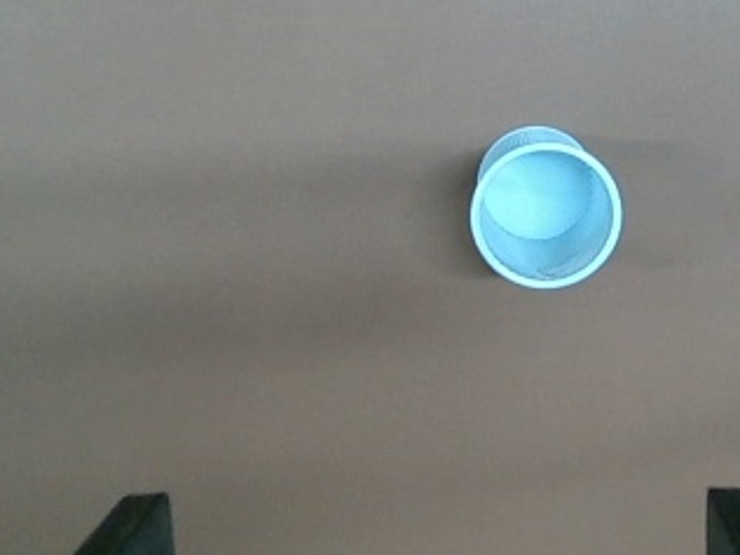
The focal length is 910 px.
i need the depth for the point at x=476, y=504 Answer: About 69.3 cm.
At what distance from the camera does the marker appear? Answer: This photo doesn't show any marker.
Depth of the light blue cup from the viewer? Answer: About 61.9 cm.
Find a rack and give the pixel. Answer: This photo doesn't show any rack.
